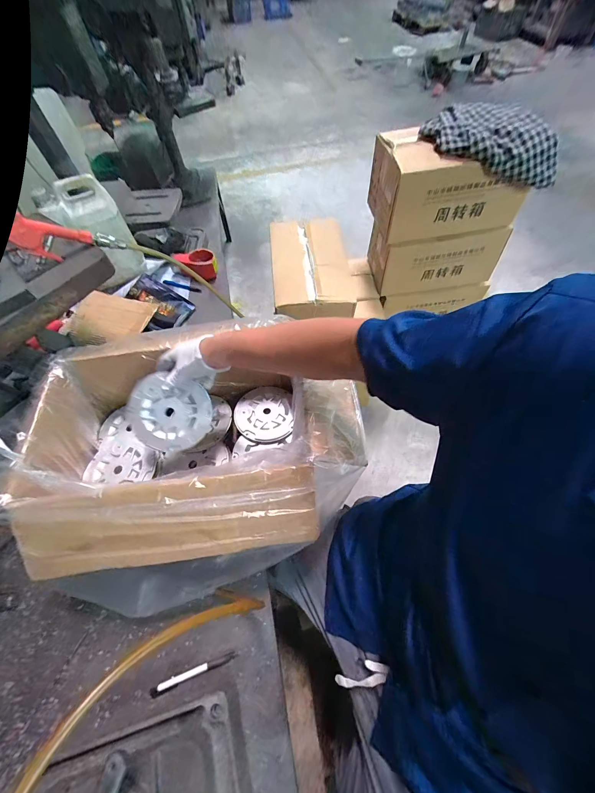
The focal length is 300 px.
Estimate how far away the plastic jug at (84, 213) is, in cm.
84.0
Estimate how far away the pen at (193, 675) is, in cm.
48.8
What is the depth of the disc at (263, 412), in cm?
64.1
